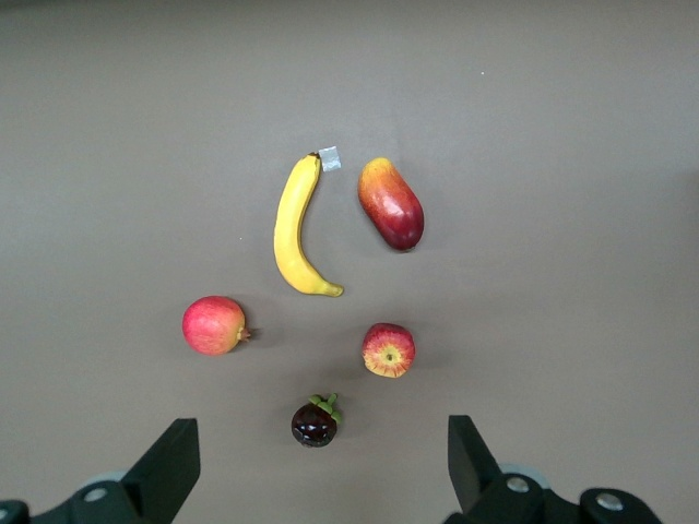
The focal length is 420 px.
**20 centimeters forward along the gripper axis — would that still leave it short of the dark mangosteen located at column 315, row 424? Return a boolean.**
true

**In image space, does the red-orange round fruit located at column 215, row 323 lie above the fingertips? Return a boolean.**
True.

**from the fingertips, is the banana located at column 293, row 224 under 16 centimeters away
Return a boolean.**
false

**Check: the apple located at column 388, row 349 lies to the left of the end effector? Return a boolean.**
false

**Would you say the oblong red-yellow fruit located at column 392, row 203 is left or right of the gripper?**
Right, I think.

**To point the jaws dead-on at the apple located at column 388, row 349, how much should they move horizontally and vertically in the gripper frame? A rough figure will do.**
The alignment correction needed for the apple located at column 388, row 349 in the end effector's frame is 5 centimeters to the right and 7 centimeters down.

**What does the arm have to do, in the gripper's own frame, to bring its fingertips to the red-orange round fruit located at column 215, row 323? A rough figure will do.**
In the gripper's frame, the offset from the fingertips to the red-orange round fruit located at column 215, row 323 is 16 centimeters to the left, 4 centimeters down and 36 centimeters forward.

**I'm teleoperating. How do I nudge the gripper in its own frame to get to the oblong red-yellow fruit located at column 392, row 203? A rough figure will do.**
Measured from the fingertips in the gripper's frame, the oblong red-yellow fruit located at column 392, row 203 lies 6 centimeters to the right, 11 centimeters up and 36 centimeters forward.

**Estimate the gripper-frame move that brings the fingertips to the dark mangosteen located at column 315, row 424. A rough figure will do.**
Measured from the fingertips in the gripper's frame, the dark mangosteen located at column 315, row 424 lies 4 centimeters to the left, 18 centimeters down and 37 centimeters forward.

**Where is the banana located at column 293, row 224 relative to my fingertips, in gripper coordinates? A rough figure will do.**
The TCP reaches the banana located at column 293, row 224 after a tool-frame translation of 7 centimeters to the left, 8 centimeters up and 39 centimeters forward.

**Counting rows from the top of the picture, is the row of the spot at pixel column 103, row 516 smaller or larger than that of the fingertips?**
The row number is larger for the spot at pixel column 103, row 516.

